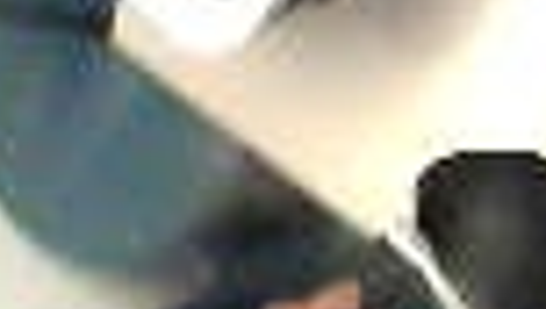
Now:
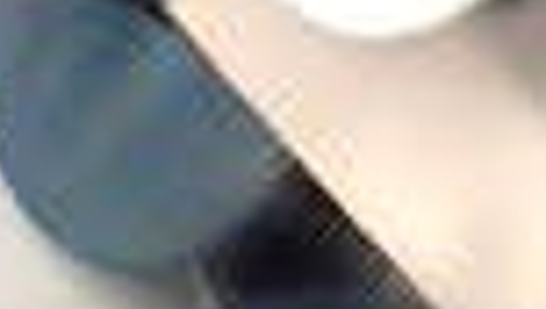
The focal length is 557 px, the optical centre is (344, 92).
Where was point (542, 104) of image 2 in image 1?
[344, 76]
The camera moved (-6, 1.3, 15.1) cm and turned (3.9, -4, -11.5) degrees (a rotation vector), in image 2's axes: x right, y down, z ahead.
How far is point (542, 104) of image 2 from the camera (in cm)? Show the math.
In image 1: (344, 76)
Lens distortion: too large to triangulate
Depth by eye ≈ 23.6 cm
